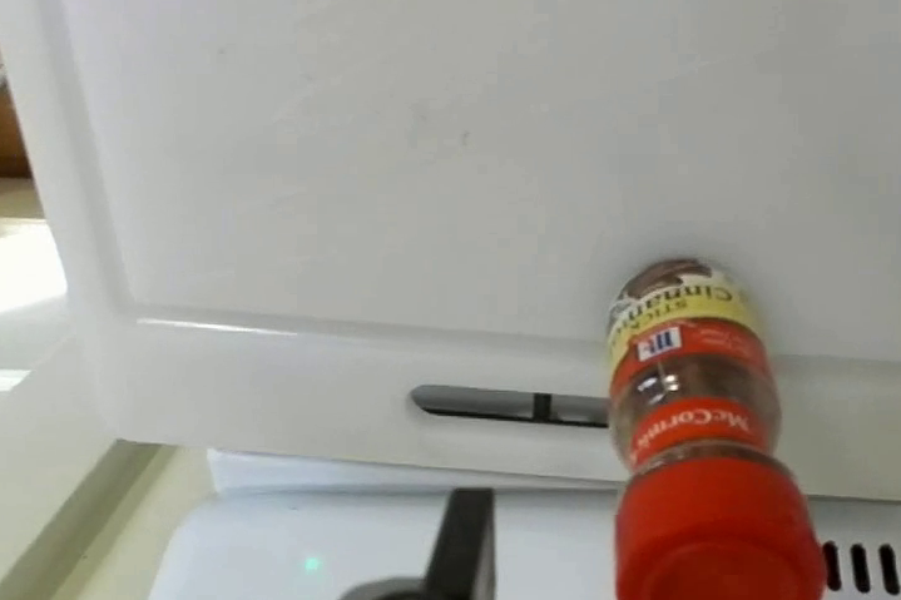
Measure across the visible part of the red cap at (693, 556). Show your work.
Real size ≈ 4.1 cm
Endpoints: (617, 559), (822, 553)
Size in the image = √((822 - 617)² + (559 - 553)²) = 205 px
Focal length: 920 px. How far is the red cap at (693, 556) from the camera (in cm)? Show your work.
Distance = focal length × real size / size in the image = 920 × 4.1 / 205 = 18.4 cm
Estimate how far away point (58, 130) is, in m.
0.26
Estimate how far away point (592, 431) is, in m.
0.31
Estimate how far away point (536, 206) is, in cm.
26.1
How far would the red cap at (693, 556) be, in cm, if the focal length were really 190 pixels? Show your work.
Distance = focal length × real size / size in the image = 190 × 4.1 / 205 = 3.8 cm
